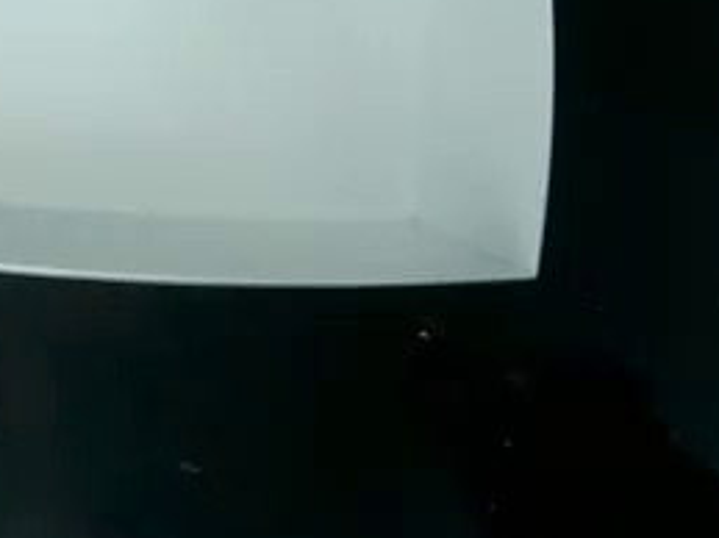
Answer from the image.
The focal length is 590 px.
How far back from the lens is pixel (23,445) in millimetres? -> I'd say 341 mm.
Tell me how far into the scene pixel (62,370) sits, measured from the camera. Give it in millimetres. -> About 335 mm.
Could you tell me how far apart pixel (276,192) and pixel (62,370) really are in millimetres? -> I'd say 176 mm.
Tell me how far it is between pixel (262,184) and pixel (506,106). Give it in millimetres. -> Estimated: 153 mm.
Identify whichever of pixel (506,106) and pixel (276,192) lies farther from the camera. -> Pixel (276,192).
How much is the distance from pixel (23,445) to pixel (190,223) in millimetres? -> My estimate is 199 mm.
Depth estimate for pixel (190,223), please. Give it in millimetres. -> It's about 318 mm away.
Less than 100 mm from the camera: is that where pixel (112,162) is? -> nope
